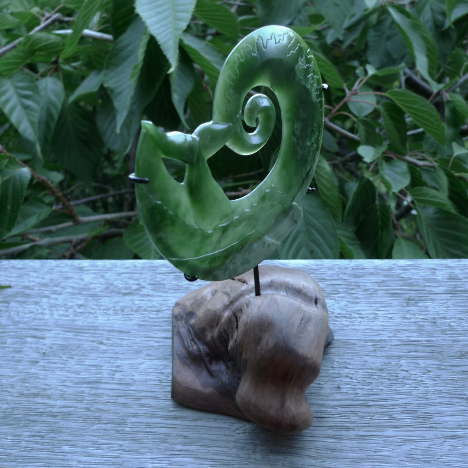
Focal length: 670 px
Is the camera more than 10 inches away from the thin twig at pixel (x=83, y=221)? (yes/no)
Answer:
yes
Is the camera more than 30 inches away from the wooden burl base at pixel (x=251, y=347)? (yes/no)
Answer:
no
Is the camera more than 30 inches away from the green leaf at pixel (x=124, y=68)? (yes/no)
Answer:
no
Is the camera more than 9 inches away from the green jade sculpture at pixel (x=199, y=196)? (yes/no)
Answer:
yes
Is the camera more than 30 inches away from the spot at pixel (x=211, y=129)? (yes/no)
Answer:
no
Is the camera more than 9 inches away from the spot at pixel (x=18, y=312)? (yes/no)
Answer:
yes
